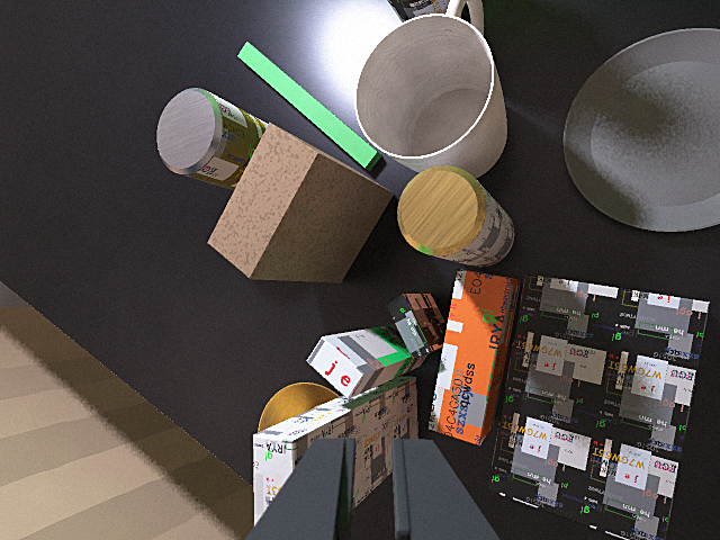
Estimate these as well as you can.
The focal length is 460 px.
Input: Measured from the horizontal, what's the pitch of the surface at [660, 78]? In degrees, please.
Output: 0
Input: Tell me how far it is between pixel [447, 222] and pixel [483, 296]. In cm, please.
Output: 9
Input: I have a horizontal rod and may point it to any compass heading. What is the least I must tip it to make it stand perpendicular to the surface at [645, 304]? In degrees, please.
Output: 90
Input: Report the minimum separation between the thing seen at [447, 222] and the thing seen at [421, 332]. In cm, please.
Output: 4
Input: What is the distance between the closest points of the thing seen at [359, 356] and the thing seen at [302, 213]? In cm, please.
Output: 7
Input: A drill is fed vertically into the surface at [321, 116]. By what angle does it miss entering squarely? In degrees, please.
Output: 1
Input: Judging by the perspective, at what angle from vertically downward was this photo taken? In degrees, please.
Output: 26
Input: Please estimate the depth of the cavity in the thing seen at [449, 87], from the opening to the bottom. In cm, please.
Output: 10
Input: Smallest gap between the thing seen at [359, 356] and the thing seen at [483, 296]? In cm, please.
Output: 2
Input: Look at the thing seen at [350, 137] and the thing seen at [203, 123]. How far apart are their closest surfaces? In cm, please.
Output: 3
